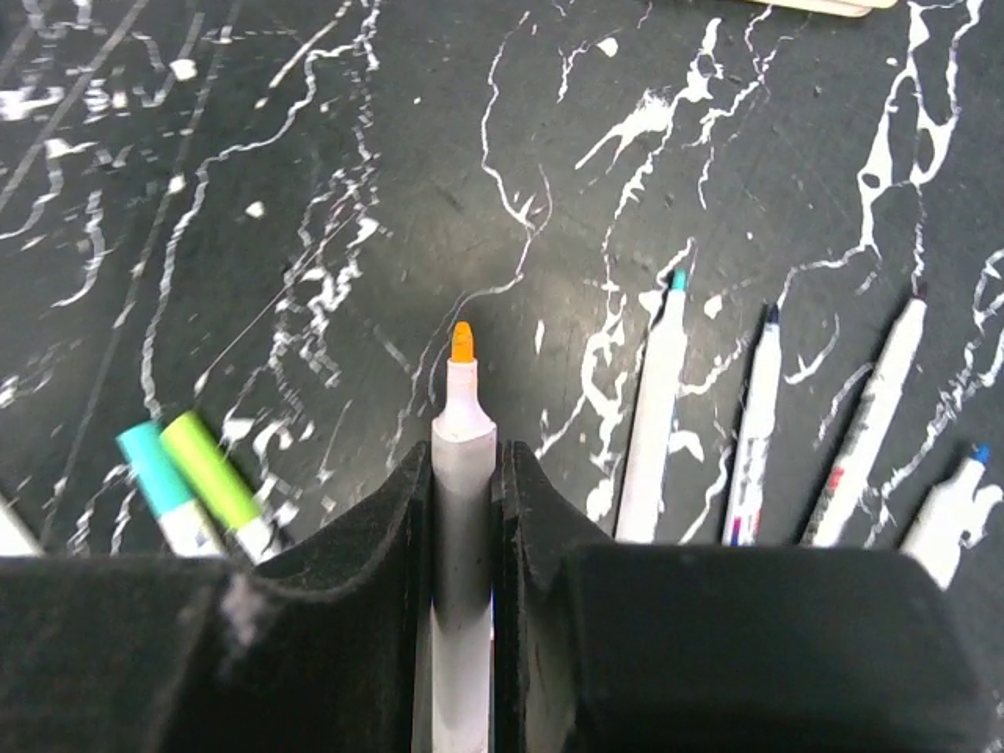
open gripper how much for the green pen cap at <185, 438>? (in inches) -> Roughly 0.6 inches
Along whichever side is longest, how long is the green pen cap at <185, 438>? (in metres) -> Roughly 0.041 metres
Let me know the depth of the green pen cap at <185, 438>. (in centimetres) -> Roughly 20.2 centimetres
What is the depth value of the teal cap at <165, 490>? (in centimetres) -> Roughly 20.4 centimetres
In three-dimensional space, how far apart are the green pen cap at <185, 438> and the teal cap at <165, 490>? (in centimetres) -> Roughly 1.9 centimetres
